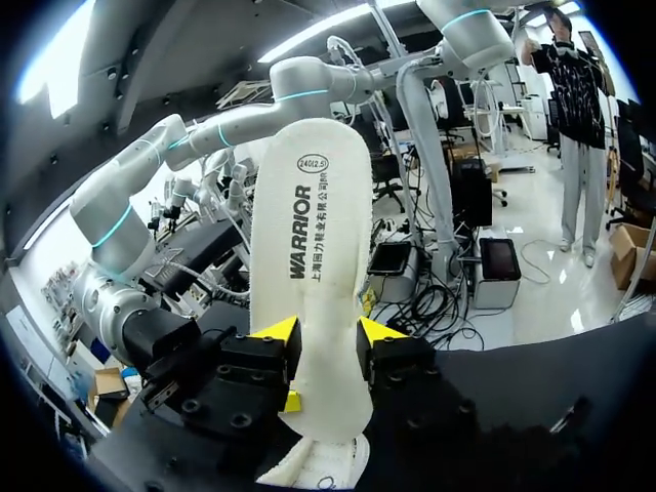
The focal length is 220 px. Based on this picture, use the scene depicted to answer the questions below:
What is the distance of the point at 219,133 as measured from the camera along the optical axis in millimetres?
424

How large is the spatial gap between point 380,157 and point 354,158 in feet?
4.400

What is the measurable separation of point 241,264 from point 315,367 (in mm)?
1870

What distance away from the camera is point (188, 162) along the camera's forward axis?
18.67 inches

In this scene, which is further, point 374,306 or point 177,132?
point 374,306

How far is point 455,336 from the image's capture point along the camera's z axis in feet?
2.671

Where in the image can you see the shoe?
(318, 472)

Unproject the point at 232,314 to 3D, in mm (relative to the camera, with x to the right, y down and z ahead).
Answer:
(-257, 193, 506)

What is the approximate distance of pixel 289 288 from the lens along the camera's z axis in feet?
0.384

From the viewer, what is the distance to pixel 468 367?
213 millimetres

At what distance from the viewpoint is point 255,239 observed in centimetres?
12.1

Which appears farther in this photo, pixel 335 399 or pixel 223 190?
pixel 223 190

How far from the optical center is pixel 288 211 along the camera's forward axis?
118mm

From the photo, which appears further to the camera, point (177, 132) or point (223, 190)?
point (223, 190)

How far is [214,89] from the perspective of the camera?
337.1 centimetres

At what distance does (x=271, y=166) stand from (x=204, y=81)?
498.9 centimetres

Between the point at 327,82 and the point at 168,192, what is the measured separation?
1.964 m

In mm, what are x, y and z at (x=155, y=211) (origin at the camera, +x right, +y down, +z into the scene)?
(-1678, -280, 1572)
